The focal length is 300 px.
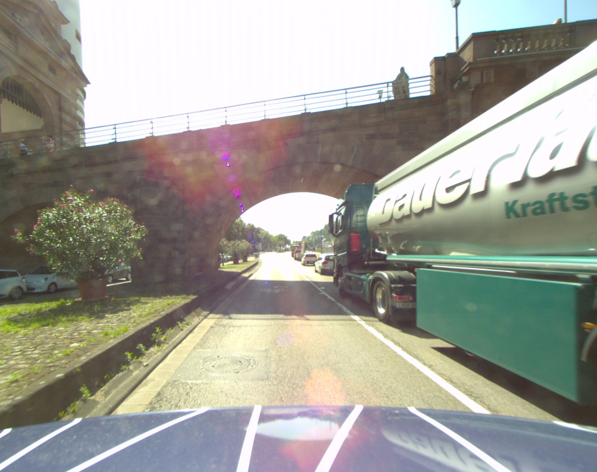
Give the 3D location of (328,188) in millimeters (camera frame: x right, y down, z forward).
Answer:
(1634, -2760, 18320)

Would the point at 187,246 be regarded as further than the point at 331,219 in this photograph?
Yes

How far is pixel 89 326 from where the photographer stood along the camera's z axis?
5058 millimetres

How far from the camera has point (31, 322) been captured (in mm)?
5479

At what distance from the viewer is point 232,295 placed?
11603 mm

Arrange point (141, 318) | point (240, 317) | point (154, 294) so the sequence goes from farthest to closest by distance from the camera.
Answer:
point (154, 294) → point (240, 317) → point (141, 318)

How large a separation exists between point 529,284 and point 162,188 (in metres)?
12.8

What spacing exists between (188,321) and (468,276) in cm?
548

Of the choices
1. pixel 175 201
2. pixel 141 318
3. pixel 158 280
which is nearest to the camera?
pixel 141 318

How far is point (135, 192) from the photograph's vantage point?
40.8ft

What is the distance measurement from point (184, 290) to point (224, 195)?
200 inches

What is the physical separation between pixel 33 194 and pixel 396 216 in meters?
16.2

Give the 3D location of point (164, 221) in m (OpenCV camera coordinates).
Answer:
(-5.99, -0.66, 12.61)

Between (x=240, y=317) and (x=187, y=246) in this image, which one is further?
(x=187, y=246)

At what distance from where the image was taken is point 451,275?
14.7 feet

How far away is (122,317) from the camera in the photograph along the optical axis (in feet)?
18.9

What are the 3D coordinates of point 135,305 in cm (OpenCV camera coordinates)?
(-435, 182, 735)

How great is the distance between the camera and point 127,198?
13349mm

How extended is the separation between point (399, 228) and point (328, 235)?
4.79m

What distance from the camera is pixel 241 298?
10880mm

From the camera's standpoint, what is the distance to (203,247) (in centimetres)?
1640

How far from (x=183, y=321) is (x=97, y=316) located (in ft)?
5.99

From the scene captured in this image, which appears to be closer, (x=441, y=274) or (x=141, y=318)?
(x=441, y=274)
